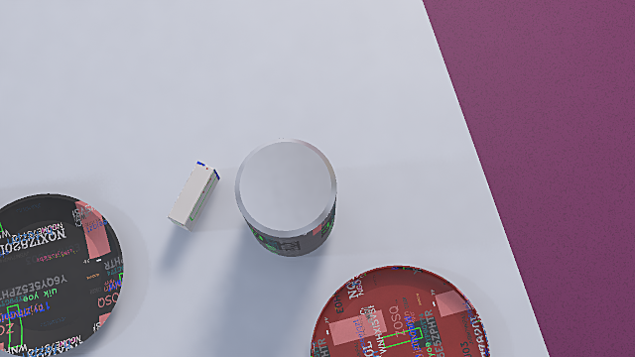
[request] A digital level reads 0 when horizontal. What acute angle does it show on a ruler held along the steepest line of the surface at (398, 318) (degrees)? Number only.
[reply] 0
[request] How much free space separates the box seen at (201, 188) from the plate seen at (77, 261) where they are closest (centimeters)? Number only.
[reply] 4.7
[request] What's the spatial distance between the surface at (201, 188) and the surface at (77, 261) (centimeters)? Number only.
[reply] 12.6
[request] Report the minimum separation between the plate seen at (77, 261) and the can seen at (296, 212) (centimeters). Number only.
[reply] 10.8
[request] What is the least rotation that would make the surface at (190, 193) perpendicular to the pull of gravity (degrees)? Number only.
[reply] 0
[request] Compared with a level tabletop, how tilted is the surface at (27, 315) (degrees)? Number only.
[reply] 0
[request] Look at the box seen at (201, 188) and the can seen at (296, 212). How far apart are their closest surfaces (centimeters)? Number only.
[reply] 3.4
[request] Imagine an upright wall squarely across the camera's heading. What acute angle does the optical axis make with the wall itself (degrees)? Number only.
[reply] 14
